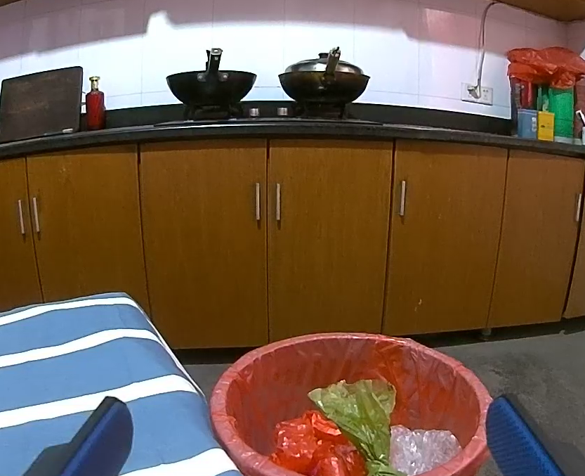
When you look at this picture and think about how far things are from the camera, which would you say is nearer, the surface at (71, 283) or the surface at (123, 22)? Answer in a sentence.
Of the surface at (71, 283) and the surface at (123, 22), the shallower in depth is the surface at (71, 283).
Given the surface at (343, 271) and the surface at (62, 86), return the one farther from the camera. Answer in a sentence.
Of the surface at (343, 271) and the surface at (62, 86), the one with the larger depth is the surface at (62, 86).
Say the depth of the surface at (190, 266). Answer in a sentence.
The z-distance from the camera to the surface at (190, 266) is 4.2 feet.
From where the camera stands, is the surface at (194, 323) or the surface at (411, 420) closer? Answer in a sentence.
Comparing how far the surface at (194, 323) and the surface at (411, 420) are from the camera, the nearer is the surface at (411, 420).
